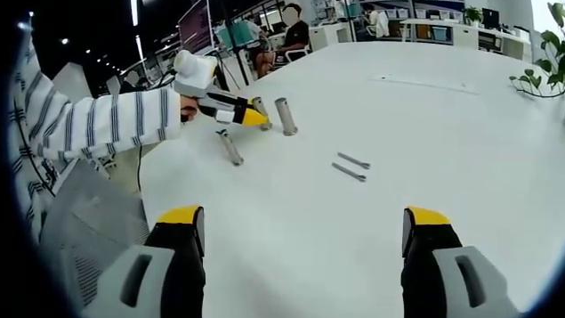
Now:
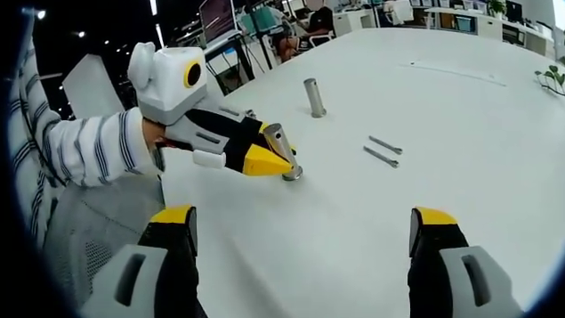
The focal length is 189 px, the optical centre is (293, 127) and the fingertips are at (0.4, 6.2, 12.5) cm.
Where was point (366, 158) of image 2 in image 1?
[334, 174]
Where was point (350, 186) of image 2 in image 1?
[318, 201]
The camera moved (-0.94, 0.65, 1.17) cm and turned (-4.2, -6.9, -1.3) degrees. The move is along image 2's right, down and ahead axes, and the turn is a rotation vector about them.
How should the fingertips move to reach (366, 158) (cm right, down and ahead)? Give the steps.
Match in image 1: (334, 174)
Lens distortion: small
With the camera's turn undone = (334, 174) rotated by (4.2, 6.9, 1.3) degrees = (357, 162)
Disparity in x = 357 − 366 = -9 px, too small to triangulate
Depth by eye ≈ 20.9 cm
Right of the camera ≈ 8.5 cm
Down from the camera ≈ 3.7 cm
From the fingertips = (right, down, depth) − fingertips = (8.5, 3.7, 20.9) − (0.4, 6.2, 12.5) = (8.1, -2.5, 8.4) cm
Between the fingers? no
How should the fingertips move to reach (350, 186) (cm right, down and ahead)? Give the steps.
Match in image 1: (318, 201)
Lens distortion: too large to triangulate
Depth by eye ≈ 18.5 cm
Right of the camera ≈ 5.9 cm
Down from the camera ≈ 6.2 cm
From the fingertips = (right, down, depth) − fingertips = (5.9, 6.2, 18.5) − (0.4, 6.2, 12.5) = (5.5, 0.0, 6.0) cm
Between the fingers? no
